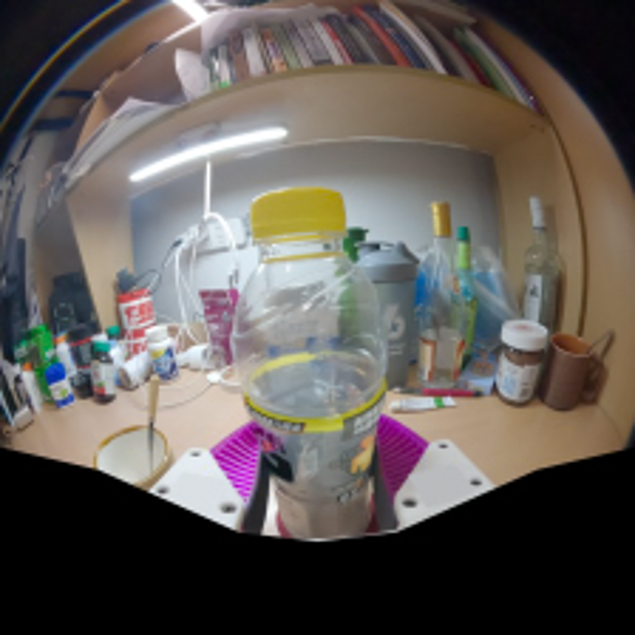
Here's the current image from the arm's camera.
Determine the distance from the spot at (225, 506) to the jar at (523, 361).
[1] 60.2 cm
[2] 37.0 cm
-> [2]
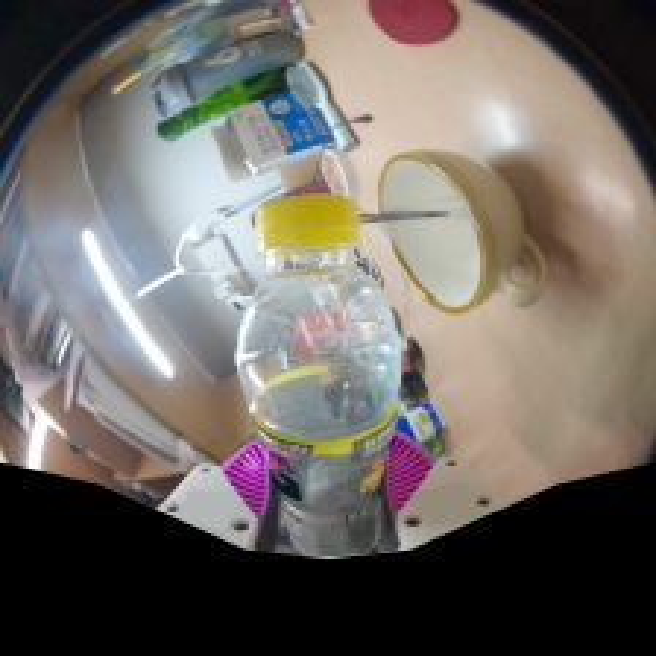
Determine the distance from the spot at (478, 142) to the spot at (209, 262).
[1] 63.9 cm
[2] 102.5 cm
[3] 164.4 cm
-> [1]
